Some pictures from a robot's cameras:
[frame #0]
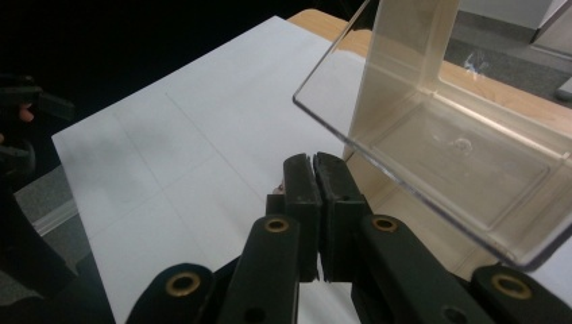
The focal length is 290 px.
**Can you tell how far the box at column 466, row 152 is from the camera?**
About 211 millimetres

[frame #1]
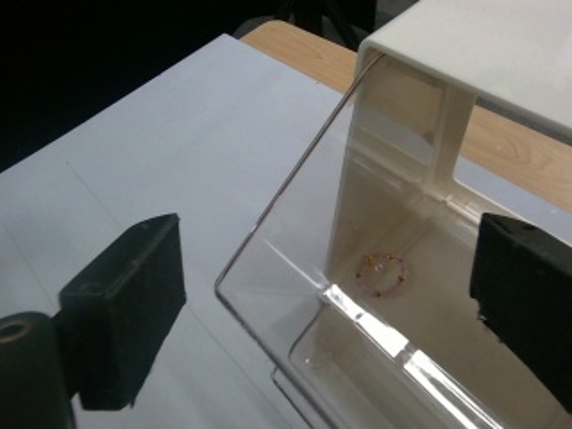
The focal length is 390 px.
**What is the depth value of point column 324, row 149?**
About 132 millimetres

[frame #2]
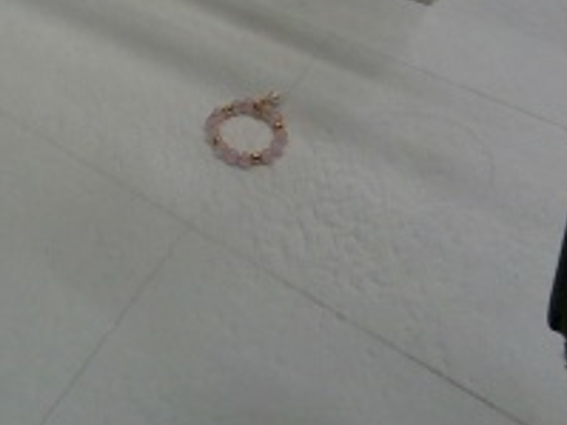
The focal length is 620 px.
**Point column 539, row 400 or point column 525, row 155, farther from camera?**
Point column 525, row 155

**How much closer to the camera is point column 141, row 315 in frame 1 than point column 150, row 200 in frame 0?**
316 millimetres

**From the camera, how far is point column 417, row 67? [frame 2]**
About 227 millimetres

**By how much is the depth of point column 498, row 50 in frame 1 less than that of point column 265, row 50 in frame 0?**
462 millimetres

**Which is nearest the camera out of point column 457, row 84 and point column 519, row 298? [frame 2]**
Point column 519, row 298

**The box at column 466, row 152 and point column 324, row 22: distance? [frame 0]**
About 510 millimetres

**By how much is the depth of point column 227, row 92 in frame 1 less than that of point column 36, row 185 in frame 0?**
815 millimetres

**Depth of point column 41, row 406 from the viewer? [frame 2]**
About 177 millimetres

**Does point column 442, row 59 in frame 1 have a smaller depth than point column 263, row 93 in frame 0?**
Yes

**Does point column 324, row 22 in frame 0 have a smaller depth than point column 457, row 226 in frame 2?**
No

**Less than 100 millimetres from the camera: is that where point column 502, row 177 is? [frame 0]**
No

